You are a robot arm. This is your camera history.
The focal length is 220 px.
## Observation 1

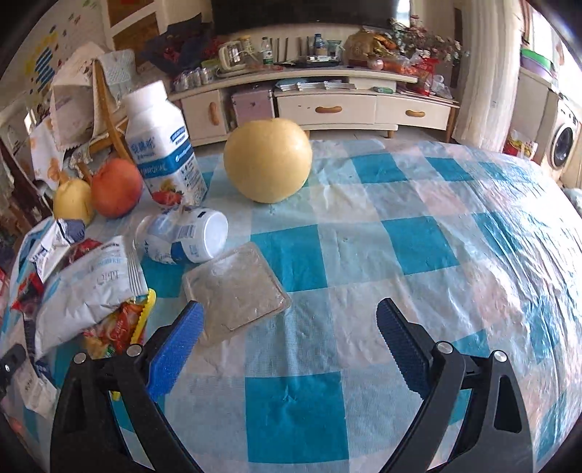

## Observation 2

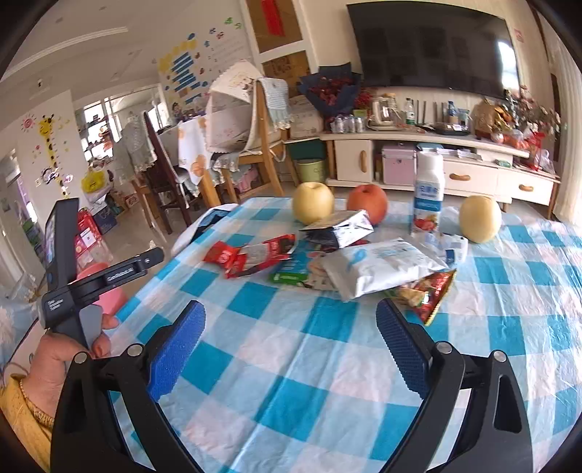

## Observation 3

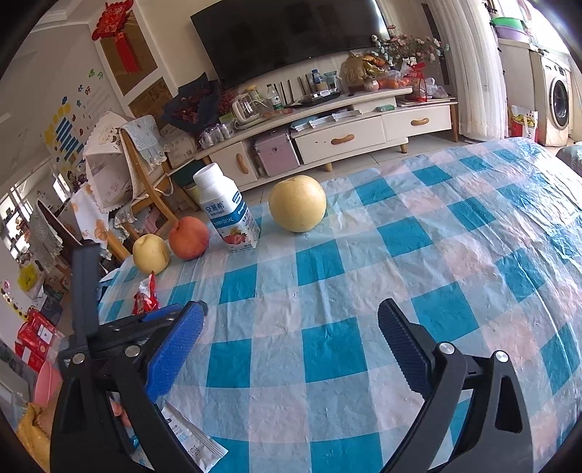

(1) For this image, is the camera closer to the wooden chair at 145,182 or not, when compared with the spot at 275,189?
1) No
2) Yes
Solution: 1
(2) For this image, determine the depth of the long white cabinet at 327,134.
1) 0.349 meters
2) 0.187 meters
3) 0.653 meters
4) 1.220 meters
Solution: 4
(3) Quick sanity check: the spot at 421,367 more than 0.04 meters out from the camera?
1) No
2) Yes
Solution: 2
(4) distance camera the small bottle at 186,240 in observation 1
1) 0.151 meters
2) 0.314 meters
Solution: 1
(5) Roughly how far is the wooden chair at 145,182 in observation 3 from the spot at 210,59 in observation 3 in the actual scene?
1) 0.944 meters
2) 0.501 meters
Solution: 1
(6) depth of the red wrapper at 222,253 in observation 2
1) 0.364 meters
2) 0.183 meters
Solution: 1
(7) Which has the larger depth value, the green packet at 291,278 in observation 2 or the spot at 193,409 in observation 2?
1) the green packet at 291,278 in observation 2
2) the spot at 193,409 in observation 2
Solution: 1
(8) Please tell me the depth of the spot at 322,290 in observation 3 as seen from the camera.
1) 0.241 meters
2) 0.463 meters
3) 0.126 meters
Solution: 1
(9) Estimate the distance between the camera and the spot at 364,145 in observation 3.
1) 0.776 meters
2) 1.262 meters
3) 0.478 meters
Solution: 2
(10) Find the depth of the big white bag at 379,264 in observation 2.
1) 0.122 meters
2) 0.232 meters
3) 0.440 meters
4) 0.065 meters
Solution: 2
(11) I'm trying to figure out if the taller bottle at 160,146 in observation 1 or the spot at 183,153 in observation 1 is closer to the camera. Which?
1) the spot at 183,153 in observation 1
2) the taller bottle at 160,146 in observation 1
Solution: 2
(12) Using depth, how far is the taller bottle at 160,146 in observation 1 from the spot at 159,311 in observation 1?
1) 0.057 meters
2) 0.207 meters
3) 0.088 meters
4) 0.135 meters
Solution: 4
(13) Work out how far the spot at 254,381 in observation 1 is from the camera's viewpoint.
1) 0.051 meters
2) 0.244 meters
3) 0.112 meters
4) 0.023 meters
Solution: 3
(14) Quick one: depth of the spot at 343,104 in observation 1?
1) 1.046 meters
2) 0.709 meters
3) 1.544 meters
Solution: 1
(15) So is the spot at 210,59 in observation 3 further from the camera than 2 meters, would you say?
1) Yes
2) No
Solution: 2
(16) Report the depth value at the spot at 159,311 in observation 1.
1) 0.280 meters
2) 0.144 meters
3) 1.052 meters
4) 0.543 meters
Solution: 2
